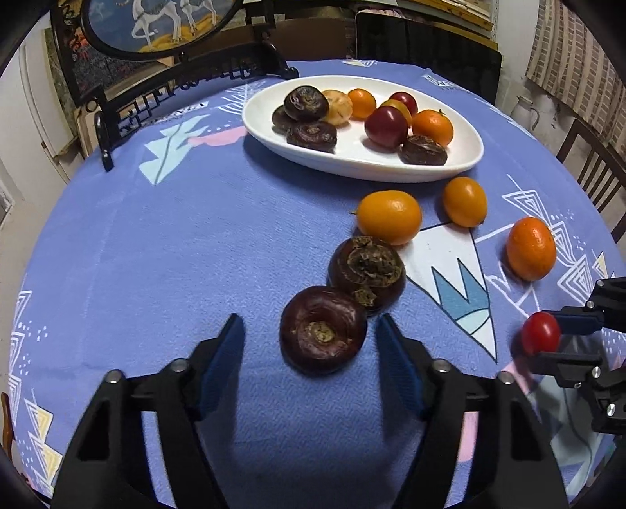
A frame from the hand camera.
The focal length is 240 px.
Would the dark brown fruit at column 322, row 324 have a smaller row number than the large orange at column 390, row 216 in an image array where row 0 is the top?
no
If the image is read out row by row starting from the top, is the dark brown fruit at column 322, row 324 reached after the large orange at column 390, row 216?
yes
